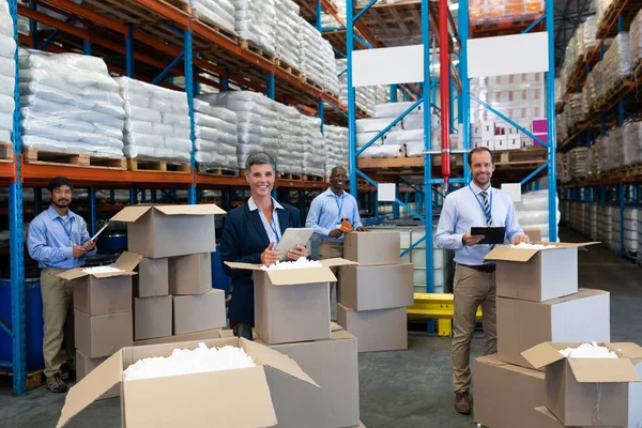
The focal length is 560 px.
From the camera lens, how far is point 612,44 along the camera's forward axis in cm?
1094

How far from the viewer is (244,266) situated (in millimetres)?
2773

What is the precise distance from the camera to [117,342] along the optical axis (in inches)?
182

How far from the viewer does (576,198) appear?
2141cm

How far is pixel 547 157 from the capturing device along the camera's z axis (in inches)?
268

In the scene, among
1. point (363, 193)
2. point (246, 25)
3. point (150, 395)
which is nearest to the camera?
point (150, 395)

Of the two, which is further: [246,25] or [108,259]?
[246,25]

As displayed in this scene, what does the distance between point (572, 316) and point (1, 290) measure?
4691mm

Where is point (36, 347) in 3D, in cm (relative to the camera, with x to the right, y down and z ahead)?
(-258, 121, 507)

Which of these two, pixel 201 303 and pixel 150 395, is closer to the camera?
pixel 150 395

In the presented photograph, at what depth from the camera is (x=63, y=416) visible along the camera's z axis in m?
1.58

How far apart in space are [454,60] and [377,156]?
18.1 m

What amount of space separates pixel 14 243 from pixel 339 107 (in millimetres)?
9505

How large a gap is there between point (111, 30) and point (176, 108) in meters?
1.98

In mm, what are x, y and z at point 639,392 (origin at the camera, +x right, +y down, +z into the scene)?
(1749, 979, 3064)

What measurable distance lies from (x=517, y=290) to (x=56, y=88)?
4076 millimetres

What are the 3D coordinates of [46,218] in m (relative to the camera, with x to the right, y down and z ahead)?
(-2.46, 0.04, 4.99)

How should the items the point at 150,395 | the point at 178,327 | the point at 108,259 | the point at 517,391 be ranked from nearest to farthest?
the point at 150,395 < the point at 517,391 < the point at 178,327 < the point at 108,259

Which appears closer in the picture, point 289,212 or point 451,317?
point 289,212

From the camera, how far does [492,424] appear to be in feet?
12.1

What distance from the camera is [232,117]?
298 inches

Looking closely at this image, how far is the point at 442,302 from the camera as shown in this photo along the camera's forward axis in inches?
253

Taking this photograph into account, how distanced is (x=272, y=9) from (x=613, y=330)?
6.46m
